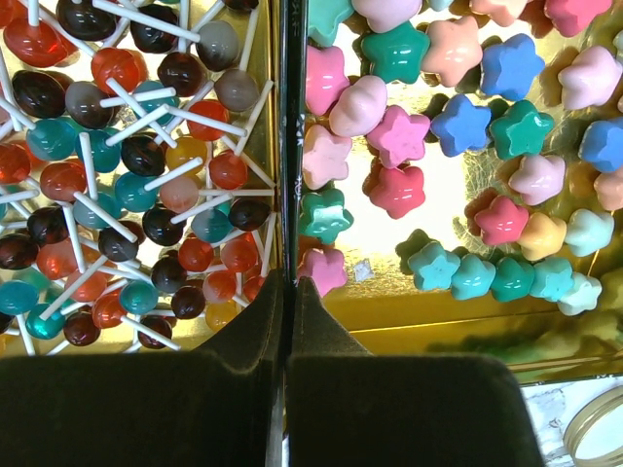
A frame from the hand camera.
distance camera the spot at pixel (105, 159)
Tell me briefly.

Close to 15.1 cm.

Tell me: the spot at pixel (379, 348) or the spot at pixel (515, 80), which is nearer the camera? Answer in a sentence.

That's the spot at pixel (515, 80).

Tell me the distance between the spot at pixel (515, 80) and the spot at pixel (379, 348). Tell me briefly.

Approximately 14.0 cm.

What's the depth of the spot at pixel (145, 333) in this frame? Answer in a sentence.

I'd say 18.3 cm.

